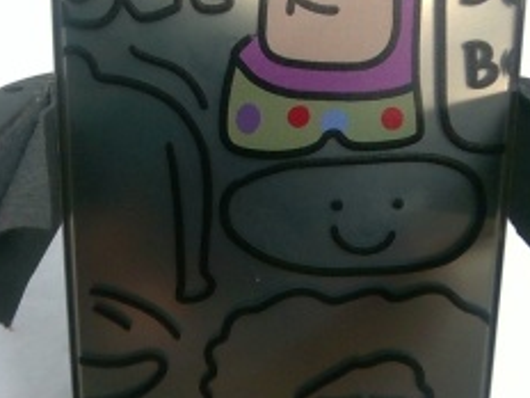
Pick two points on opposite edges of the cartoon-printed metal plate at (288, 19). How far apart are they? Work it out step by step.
True span ≈ 7.1 cm
Edge pixels: (62, 132), (503, 132)
Span in pixels = 503 − 62 = 441 px
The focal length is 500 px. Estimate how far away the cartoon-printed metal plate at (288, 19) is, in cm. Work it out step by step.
Depth = focal length × true span / span in pixels = 500 × 7.1 / 441 = 8.0 cm
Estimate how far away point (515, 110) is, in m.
0.08
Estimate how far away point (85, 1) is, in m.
0.07
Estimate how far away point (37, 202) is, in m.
0.08
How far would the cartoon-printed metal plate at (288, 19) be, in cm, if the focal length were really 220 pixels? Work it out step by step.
Depth = focal length × true span / span in pixels = 220 × 7.1 / 441 = 3.5 cm
